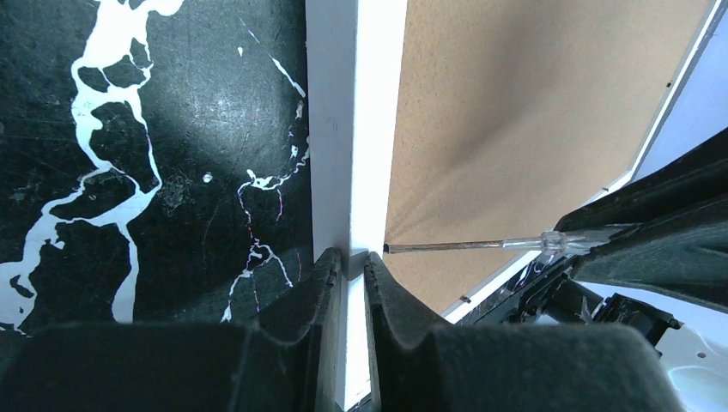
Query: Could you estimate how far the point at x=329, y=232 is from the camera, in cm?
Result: 14.5
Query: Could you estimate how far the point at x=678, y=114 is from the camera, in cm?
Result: 60.2
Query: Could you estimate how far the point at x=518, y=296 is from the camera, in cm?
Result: 45.7
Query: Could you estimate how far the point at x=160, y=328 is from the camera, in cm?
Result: 3.3
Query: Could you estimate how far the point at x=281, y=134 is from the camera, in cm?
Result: 12.6
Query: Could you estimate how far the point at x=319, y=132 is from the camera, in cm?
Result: 12.7
